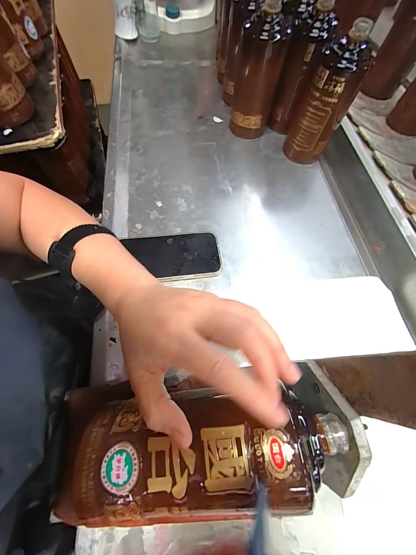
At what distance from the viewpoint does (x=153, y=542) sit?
22.7 cm

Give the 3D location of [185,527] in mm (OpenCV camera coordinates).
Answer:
(-23, 251, 234)

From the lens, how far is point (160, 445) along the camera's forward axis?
15.6 centimetres

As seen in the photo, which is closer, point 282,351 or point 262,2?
point 282,351

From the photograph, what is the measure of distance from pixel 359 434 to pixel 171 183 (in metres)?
0.416

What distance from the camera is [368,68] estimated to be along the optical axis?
1.022 feet

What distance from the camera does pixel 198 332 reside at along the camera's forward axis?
0.149 metres

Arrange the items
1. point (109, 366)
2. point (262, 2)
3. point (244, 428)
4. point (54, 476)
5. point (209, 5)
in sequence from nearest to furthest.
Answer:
point (244, 428), point (54, 476), point (109, 366), point (262, 2), point (209, 5)

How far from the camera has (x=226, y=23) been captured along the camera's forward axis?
1.819 feet

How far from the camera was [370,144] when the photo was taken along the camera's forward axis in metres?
0.434

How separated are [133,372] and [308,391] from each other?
157 mm

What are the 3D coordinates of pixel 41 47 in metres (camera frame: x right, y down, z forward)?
(-0.308, -0.428, 0.395)

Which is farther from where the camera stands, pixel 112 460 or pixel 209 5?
pixel 209 5

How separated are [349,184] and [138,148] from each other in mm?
430

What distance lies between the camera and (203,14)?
23.30 inches

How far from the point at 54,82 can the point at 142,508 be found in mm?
580

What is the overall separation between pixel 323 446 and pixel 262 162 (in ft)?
1.499

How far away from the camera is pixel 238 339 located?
141 mm

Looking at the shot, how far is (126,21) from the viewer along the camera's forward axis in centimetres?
51.2

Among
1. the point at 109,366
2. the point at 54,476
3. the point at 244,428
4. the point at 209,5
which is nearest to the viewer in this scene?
the point at 244,428

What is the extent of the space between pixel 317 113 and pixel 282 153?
0.094m

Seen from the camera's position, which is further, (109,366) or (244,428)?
(109,366)

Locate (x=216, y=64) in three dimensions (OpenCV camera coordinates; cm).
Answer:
(2.3, -55.1, 55.1)
